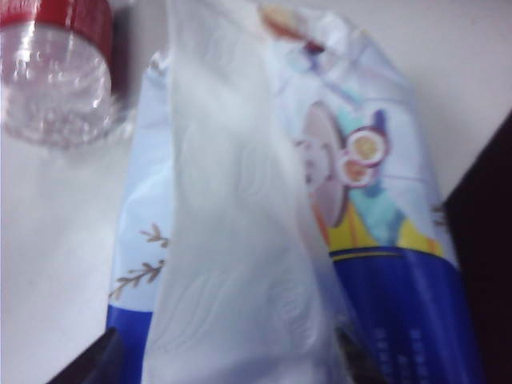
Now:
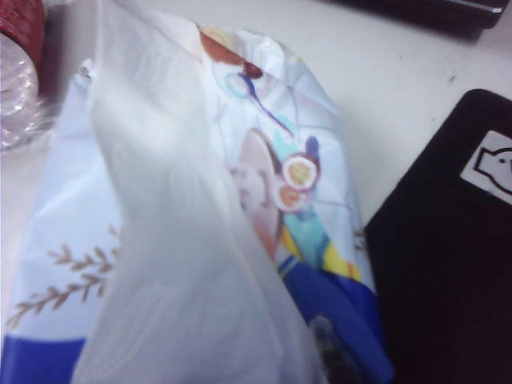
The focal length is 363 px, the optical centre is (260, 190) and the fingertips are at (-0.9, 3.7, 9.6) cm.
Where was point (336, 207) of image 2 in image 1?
[409, 181]
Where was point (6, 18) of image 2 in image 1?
[81, 20]
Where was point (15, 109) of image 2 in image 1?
[93, 105]
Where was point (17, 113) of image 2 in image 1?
[95, 108]
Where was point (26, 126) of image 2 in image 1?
[103, 121]
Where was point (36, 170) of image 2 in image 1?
[115, 160]
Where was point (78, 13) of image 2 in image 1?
[141, 13]
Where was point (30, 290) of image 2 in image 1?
[128, 266]
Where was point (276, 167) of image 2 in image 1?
[340, 141]
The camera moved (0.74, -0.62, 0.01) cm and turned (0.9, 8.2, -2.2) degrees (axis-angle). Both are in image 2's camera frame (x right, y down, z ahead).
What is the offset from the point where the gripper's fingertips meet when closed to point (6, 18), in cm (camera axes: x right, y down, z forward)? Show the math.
In image 1: (81, 20)
Lens distortion: small, but the parallax is too slight for a reliable depth
Depth ≈ 18.9 cm
Right of the camera = (x − centre x) × depth ÷ focal length = (6 − 260) × 18.9 ÷ 363 = -13.2 cm
Down from the camera = (y − centre y) × depth ÷ focal length = (18 − 190) × 18.9 ÷ 363 = -9.0 cm
Offset = (right, down, depth) − fingertips = (-13.2, -9.0, 18.9) − (-0.9, 3.7, 9.6) = (-12.3, -12.7, 9.3) cm
If I closed now, would that point be between the fingertips? no
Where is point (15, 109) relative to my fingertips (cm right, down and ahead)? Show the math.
In image 1: (93, 105)
Lens distortion: small
Without the rotation = (93, 105) rotated by (-0.9, -8.2, 2.2) degrees = (30, 96)
Disparity in x = 30 − 15 = 15 px
Pixels from centre = 30 − 260 = -230 px
Depth = (focal length × move right − pixels from centre × move ahead) ÷ disparity = (363 × 0.74 − (-230) × 0.01) ÷ 15 = (268.62 − (-2.3)) ÷ 15 = 270.92 ÷ 15 = 18.1 cm
Right of the camera = (x − centre x) × depth ÷ focal length = (15 − 260) × 18.1 ÷ 363 = -12.2 cm
Down from the camera = (y − centre y) × depth ÷ focal length = (109 − 190) × 18.1 ÷ 363 = -4.0 cm
Offset = (right, down, depth) − fingertips = (-12.2, -4.0, 18.1) − (-0.9, 3.7, 9.6) = (-11.3, -7.7, 8.5) cm
If I closed now, would that point be between the fingertips? no
